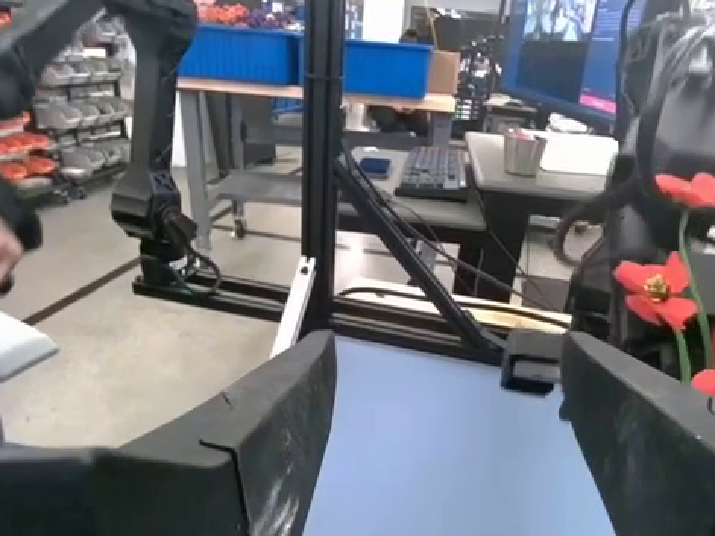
the keyboard at column 436, row 169 vs the cup at column 522, row 151, which is further away
Reply in plain English.
The keyboard lies farther out.

which one is more distant the point at column 409, row 160 or the point at column 415, row 295
Reply in plain English.
Farther: the point at column 409, row 160

Does the point at column 384, row 94 appear closer to the camera than the point at column 11, row 163 in this picture? Yes or no?
Yes

What's the z-distance of the point at column 509, row 404 from the camera, in millimeters? Reply in plain English.
The camera is 547 mm from the point at column 509, row 404.

Tell me if the point at column 541, row 34 is nearer to the camera than 500 mm. Yes or no?
No

